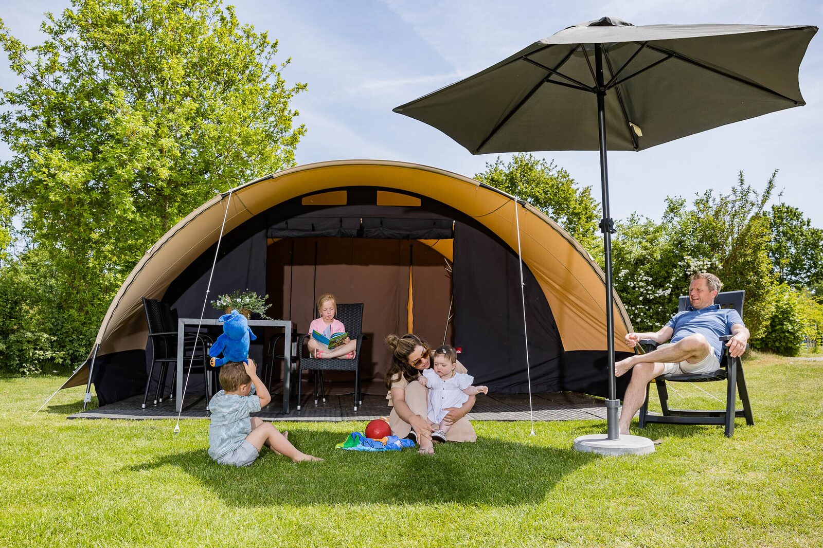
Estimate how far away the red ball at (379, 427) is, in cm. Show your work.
Endpoints: (365, 430), (391, 430)
True span ≈ 14.5 cm
Apparent span = 391 − 365 = 26 px
Focal length ≈ 590 px
Distance = focal length × true span ÷ apparent span = 590 × 14.5 ÷ 26 = 329.0 cm
